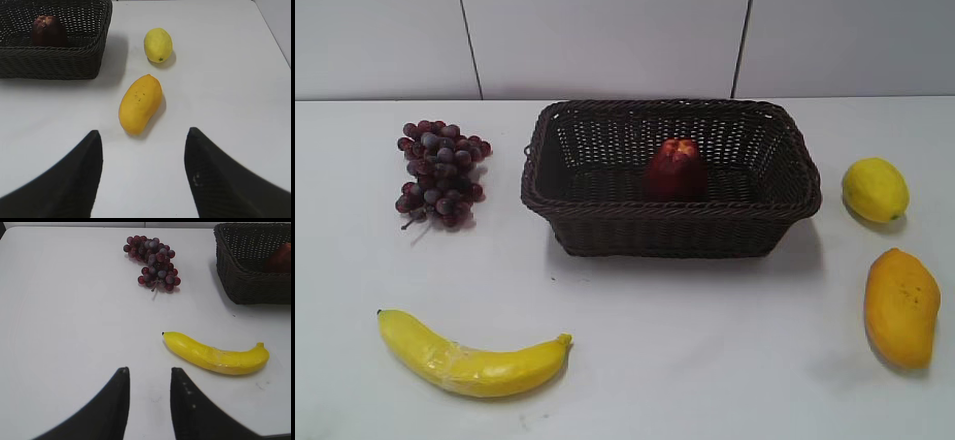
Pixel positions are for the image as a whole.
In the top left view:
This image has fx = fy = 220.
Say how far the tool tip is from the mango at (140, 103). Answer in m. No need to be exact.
0.24m.
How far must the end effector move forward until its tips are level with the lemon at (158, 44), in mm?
353mm.
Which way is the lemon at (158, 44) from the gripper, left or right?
Right.
